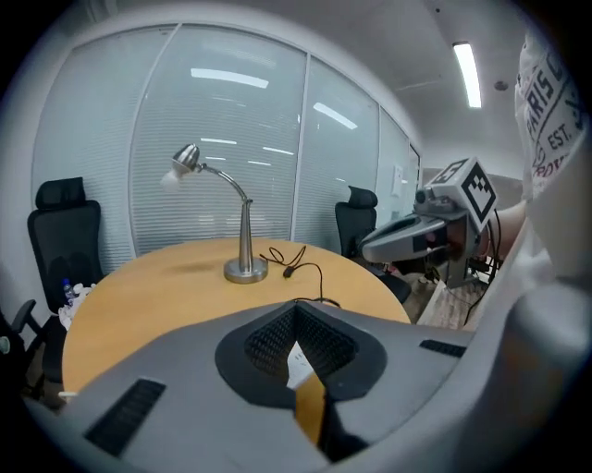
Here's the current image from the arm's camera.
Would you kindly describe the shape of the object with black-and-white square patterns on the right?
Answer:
It is shaped like a cube.
Give the depth of the lamp at x=243, y=235 relative to the camera. Roughly is fine. Use a full sentence.
Answer:
The z-distance from the camera to the lamp at x=243, y=235 is 41 cm.
I want to know how far the spot at pixel x=333, y=145 is from the camera. Roughly is fine. Use a full sentence.
Answer:
The spot at pixel x=333, y=145 is at a depth of 106 cm.
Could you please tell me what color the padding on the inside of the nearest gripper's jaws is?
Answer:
The padding inside the jaws is black.
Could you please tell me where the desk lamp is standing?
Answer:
On the table
What's the distance between the lamp at x=243, y=235 and the spot at pixel x=293, y=248? Roughly is fine. Use a full sentence.
Answer:
The actual distance between the lamp at x=243, y=235 and the spot at pixel x=293, y=248 is close to 40 cm.
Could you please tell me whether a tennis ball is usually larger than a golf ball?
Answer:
Yes, a tennis ball is usually larger than a golf ball.
